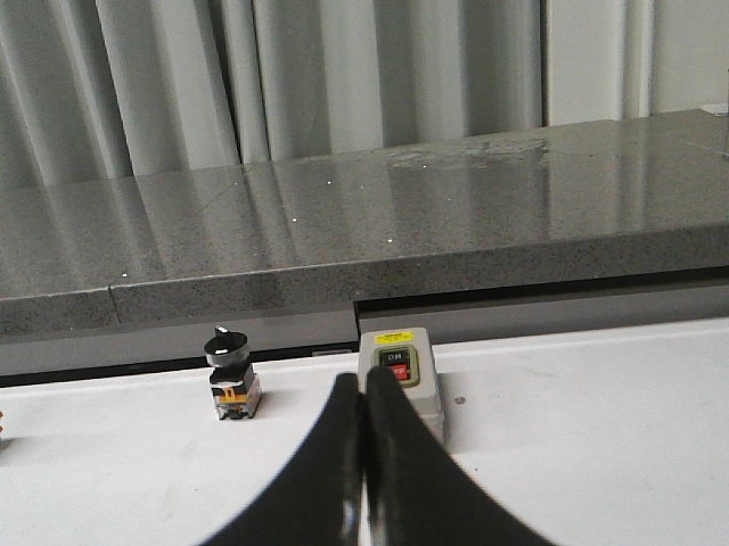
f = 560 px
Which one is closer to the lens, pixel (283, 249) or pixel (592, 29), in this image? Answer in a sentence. Comparing how far pixel (283, 249) and pixel (592, 29) are from the camera, the nearer is pixel (283, 249).
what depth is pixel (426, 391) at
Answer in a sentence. The estimated depth of pixel (426, 391) from the camera is 38.7 cm.
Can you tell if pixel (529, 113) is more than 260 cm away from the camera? no
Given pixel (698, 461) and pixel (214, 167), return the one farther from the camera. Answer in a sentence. Measured from the camera, the farther of pixel (698, 461) and pixel (214, 167) is pixel (214, 167).
